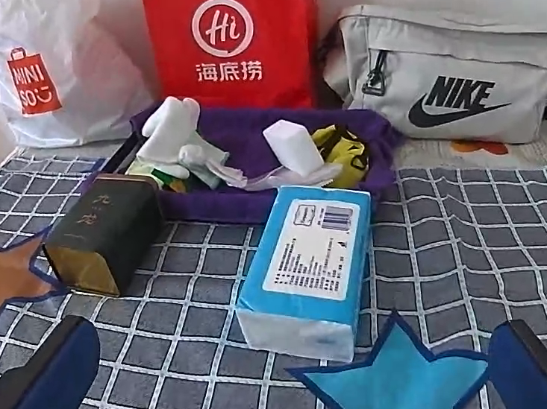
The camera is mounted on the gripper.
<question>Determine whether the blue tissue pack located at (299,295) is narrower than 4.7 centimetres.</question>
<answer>No</answer>
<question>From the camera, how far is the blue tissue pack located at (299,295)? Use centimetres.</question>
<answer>34 centimetres</answer>
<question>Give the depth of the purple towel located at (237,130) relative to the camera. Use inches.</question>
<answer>26 inches</answer>
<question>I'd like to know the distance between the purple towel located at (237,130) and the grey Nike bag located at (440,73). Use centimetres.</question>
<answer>29 centimetres</answer>
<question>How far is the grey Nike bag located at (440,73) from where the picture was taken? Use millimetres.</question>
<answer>572 millimetres</answer>
